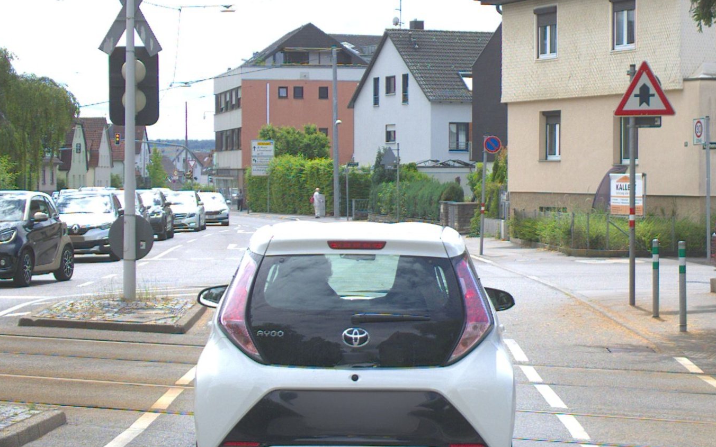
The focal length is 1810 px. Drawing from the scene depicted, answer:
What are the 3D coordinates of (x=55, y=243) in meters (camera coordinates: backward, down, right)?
(-29.40, 0.32, -4.88)

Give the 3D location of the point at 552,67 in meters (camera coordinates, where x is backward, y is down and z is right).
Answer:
(-49.92, -4.27, 5.35)

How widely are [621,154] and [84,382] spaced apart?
32.9 metres

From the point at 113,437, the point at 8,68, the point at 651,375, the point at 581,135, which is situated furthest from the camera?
the point at 8,68

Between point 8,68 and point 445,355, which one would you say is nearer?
point 445,355

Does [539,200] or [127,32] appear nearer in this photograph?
[127,32]

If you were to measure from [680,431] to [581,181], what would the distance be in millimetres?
36144

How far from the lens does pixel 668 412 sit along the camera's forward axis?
13949mm

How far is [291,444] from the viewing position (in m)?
8.50

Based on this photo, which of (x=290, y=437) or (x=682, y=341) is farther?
(x=682, y=341)

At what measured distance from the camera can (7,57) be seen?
66.1m

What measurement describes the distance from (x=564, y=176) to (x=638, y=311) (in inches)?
1036

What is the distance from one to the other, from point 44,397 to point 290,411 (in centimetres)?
633

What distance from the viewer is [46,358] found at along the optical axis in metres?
17.5

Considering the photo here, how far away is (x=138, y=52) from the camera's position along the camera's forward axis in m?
23.1

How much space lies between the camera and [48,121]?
68567mm

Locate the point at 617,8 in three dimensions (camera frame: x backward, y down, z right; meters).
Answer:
(-46.71, -5.52, 6.69)

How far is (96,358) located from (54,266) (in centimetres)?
1210

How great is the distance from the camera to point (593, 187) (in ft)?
158

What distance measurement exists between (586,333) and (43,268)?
1120 centimetres

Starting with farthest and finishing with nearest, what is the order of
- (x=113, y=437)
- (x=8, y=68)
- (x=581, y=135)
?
(x=8, y=68)
(x=581, y=135)
(x=113, y=437)

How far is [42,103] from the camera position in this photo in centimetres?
6628

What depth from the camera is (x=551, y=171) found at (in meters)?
50.3
